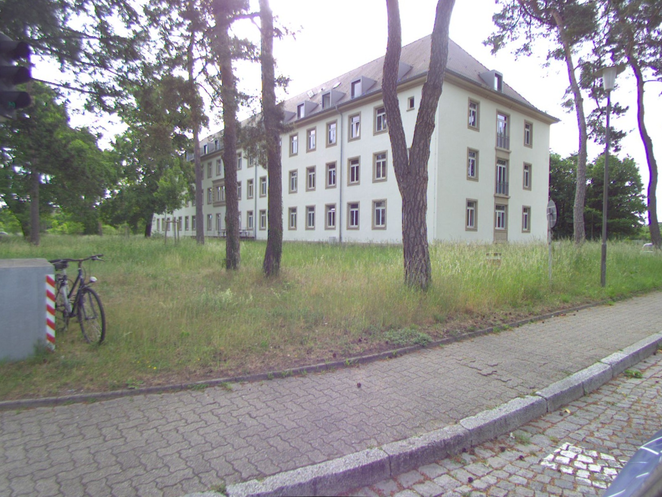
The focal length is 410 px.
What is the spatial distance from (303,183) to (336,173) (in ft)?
16.3

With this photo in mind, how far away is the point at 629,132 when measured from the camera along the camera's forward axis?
1712 centimetres

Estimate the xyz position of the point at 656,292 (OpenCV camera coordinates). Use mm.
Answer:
(8724, 1125, 11191)

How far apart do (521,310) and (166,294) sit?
6697 mm

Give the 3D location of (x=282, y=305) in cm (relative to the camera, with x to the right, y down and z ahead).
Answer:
(-76, 85, 638)

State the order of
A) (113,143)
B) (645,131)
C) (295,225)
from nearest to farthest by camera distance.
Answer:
(113,143), (645,131), (295,225)

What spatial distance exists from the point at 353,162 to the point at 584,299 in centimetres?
2844

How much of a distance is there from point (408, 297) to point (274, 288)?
3.45 metres

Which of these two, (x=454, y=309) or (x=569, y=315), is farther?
(x=569, y=315)

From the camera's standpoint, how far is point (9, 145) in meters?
9.92

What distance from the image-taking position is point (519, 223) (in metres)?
34.1

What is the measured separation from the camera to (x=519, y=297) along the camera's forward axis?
8036mm

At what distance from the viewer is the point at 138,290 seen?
8.72m

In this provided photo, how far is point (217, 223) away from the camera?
5468cm

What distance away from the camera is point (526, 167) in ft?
114

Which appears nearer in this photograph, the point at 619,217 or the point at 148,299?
the point at 148,299

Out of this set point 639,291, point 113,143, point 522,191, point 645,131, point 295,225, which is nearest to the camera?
point 639,291

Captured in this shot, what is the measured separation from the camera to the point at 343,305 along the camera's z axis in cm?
667

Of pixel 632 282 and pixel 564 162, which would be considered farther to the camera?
pixel 564 162

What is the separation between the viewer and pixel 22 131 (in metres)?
8.98

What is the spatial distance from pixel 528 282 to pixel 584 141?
1180 cm

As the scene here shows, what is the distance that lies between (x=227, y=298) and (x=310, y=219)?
1267 inches

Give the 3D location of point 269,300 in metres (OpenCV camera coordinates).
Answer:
(-1.17, 0.94, 7.80)
